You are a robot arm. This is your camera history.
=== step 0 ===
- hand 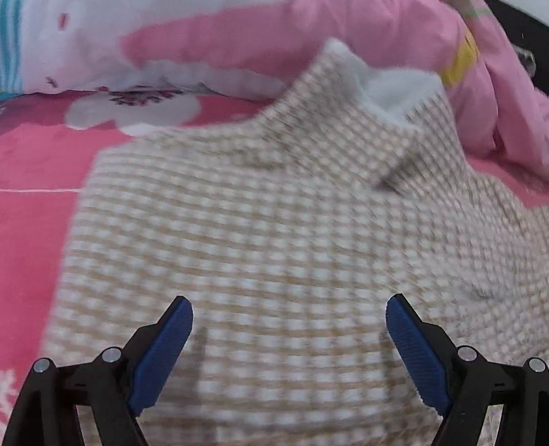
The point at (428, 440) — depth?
The camera depth at the point at (428, 440) is 10.1 cm.
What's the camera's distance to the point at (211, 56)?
The point at (211, 56) appears at a camera distance of 24.2 cm.
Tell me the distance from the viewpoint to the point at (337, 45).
The camera depth at the point at (337, 45) is 21.0 cm.
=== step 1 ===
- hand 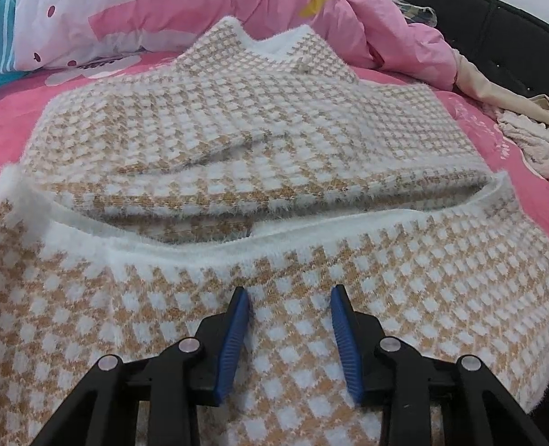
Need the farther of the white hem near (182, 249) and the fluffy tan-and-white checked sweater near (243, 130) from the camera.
Between the white hem near (182, 249) and the fluffy tan-and-white checked sweater near (243, 130), the one lying at greater depth is the fluffy tan-and-white checked sweater.
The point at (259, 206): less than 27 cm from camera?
yes
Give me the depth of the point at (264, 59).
The distance between the lens and the point at (264, 59) is 29.8 cm.
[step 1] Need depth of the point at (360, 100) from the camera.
Along the camera's viewing axis, the point at (360, 100) is 22.1 cm out.
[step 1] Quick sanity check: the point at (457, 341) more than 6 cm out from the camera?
yes
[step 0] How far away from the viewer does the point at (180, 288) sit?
The camera sees the point at (180, 288) at a depth of 14.2 cm.
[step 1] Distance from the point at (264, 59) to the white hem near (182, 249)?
The Euclidean distance from the white hem near (182, 249) to the point at (264, 59) measures 27.8 cm.
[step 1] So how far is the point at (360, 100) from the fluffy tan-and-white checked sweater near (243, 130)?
The straight-line distance between the point at (360, 100) and the fluffy tan-and-white checked sweater near (243, 130) is 12.0 cm.
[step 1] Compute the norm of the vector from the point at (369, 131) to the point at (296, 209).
The distance separating the point at (369, 131) and the point at (296, 209) is roughly 10.5 cm.
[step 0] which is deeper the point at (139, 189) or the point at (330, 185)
For the point at (139, 189) versus the point at (330, 185), the deeper object is the point at (330, 185).
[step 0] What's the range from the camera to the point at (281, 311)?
The camera depth at the point at (281, 311) is 14.3 cm.
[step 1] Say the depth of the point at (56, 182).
The point at (56, 182) sits 11.3 cm from the camera.
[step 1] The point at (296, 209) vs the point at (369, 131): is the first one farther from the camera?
no
